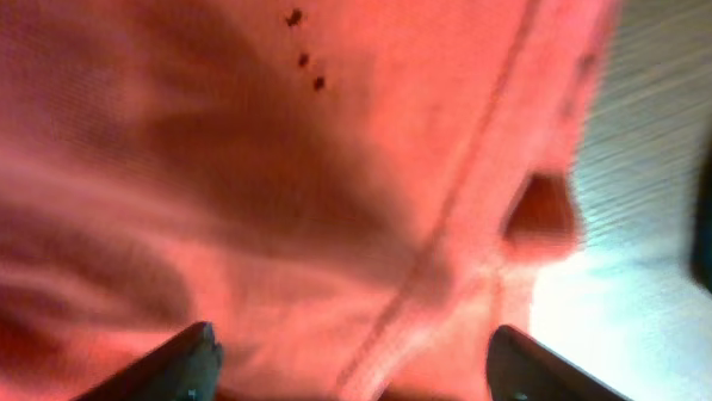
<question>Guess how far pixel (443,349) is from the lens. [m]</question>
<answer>roughly 0.132 m</answer>
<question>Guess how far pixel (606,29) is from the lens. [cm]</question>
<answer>roughly 9.9 cm</answer>
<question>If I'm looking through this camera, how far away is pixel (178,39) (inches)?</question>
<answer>roughly 3.1 in</answer>
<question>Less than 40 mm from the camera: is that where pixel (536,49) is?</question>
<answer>no</answer>
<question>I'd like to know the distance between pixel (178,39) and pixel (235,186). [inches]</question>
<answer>roughly 1.3 in</answer>
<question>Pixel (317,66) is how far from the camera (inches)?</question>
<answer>roughly 3.3 in</answer>
